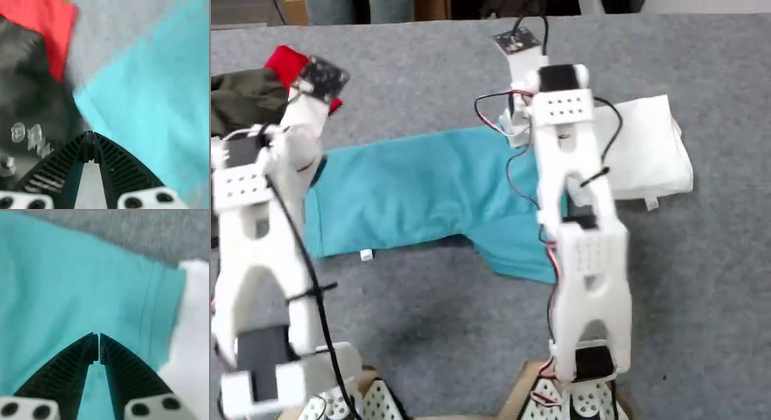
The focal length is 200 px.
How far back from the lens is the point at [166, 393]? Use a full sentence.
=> The camera sees the point at [166, 393] at a depth of 8.3 cm.
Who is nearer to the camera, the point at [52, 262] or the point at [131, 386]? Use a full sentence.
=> Comparing the point at [52, 262] and the point at [131, 386], the smaller distance from the camera belongs to the point at [131, 386].
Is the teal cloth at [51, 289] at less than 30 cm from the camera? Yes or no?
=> yes
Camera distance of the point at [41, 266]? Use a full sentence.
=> The point at [41, 266] lies at roughly 16.4 cm from the camera.
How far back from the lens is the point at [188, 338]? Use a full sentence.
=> In camera coordinates, the point at [188, 338] has a depth of 16.9 cm.
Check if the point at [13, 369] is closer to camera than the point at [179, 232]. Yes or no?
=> no
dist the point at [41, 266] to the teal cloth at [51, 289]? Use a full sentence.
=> The vector from the point at [41, 266] to the teal cloth at [51, 289] has a length of 2.0 cm.
